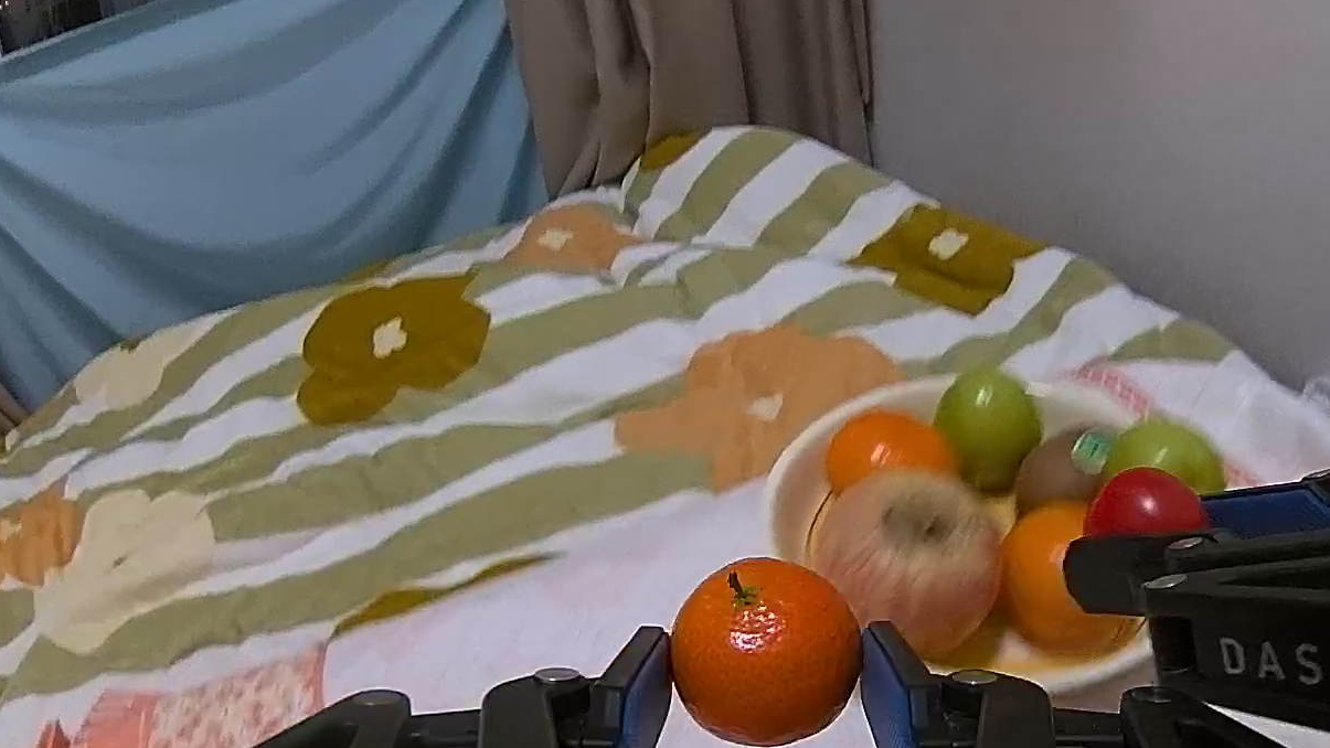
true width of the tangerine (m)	0.03
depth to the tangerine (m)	0.14
